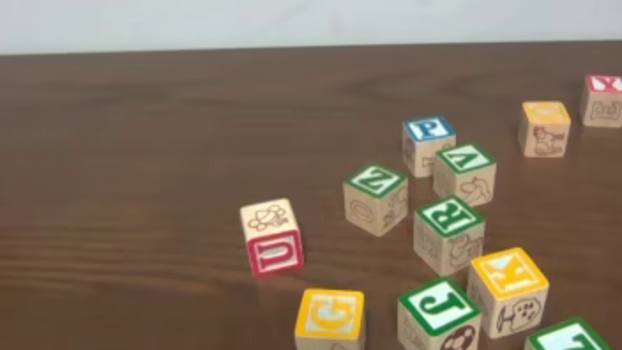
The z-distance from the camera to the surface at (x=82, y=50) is 65.2 centimeters.
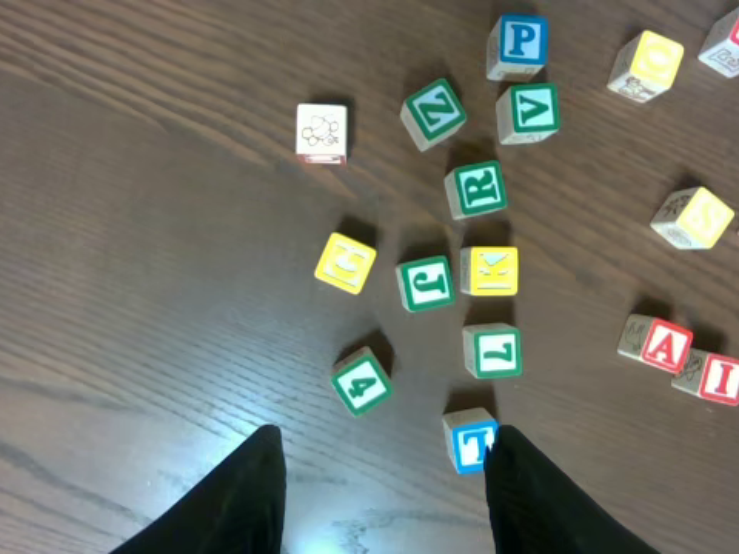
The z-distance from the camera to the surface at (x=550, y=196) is 34.2 centimeters.
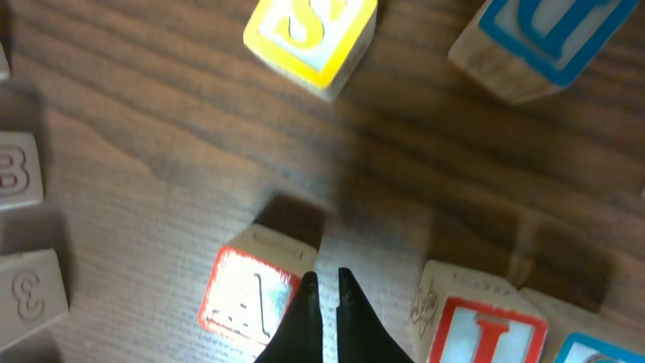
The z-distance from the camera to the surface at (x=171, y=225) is 13.5 centimeters.
